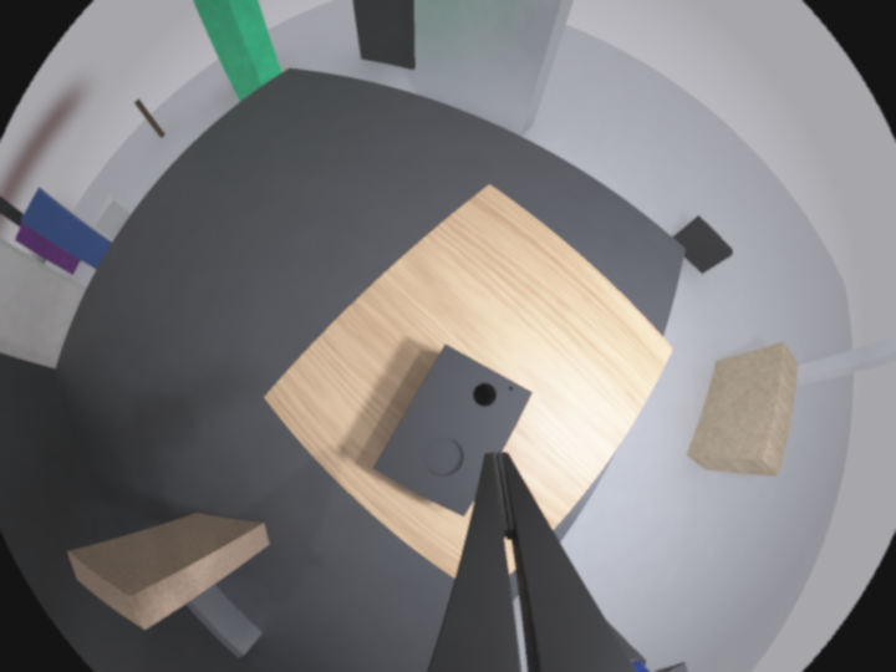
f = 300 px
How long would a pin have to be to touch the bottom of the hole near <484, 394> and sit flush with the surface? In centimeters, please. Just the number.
4
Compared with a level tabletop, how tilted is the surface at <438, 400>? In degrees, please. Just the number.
0
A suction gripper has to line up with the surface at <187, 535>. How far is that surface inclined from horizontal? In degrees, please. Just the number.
90
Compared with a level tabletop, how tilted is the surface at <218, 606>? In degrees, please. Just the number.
90
